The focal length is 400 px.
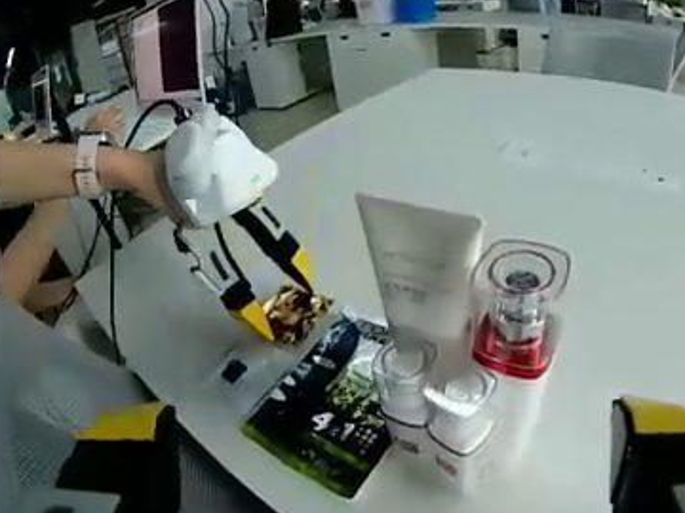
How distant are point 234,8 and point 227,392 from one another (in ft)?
13.850

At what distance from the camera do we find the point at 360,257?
45.3 centimetres

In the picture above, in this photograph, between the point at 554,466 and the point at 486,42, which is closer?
the point at 554,466

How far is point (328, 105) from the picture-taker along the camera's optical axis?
3450 millimetres

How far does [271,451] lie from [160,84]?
768mm

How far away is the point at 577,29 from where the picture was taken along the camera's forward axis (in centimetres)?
95.0

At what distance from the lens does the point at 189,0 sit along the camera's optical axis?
0.583 meters

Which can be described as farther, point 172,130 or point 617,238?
point 172,130

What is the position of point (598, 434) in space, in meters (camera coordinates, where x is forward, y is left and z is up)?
(0.222, -0.175, -0.132)

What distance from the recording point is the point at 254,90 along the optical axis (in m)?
3.752

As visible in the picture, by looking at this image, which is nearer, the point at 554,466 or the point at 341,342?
the point at 554,466

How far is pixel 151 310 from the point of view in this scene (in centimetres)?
45.4

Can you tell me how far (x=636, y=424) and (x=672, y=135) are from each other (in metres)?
0.763

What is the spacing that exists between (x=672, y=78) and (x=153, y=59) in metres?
1.330

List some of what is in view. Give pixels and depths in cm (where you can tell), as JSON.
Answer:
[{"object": "monitor", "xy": [168, 40], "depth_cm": 66.8}, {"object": "upright white tube", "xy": [419, 268], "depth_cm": 17.6}, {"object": "clear cap", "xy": [520, 304]}, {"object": "gold sachet", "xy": [295, 316], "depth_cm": 38.0}, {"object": "flat sachets", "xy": [333, 411], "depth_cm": 29.6}]

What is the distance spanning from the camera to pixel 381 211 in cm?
17.5

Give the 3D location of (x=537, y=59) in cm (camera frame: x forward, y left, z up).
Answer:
(193.7, -111.7, 115.3)

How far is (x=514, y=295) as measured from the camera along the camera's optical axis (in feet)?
0.479
